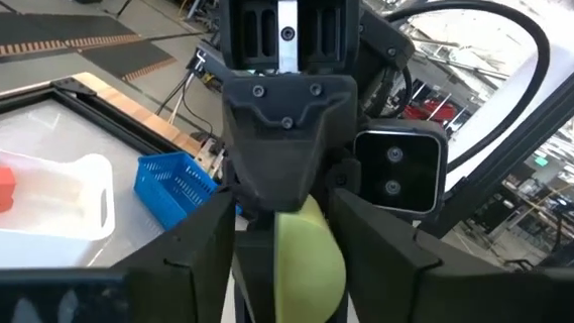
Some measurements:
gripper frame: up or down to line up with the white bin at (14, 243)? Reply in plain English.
In the end effector's frame, the vertical direction toward the white bin at (14, 243) is down.

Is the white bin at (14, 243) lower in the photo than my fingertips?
Yes.

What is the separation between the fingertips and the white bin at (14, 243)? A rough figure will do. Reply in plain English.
The white bin is located 29 centimetres from the end effector's fingertips.

